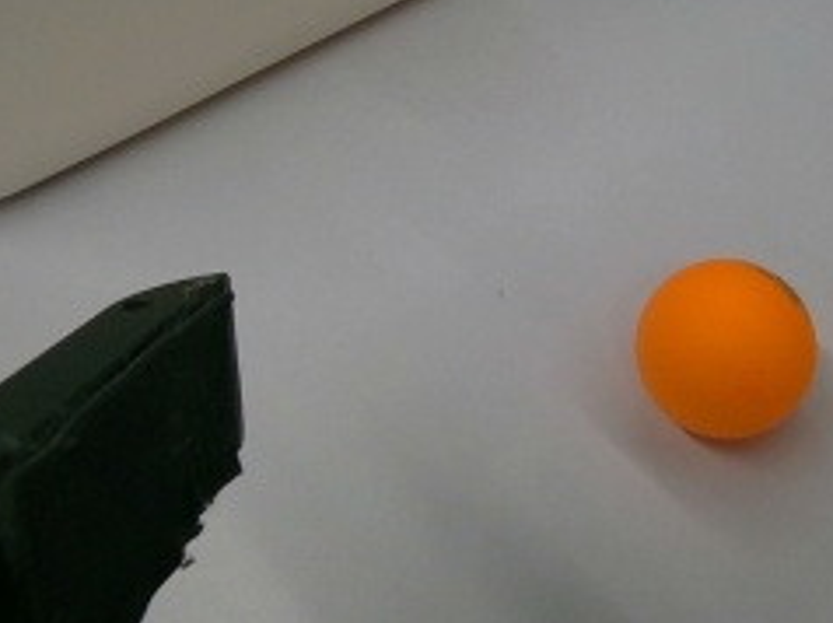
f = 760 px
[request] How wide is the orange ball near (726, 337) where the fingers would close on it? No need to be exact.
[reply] about 4 centimeters
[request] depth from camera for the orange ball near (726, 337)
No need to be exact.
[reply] about 16 centimeters
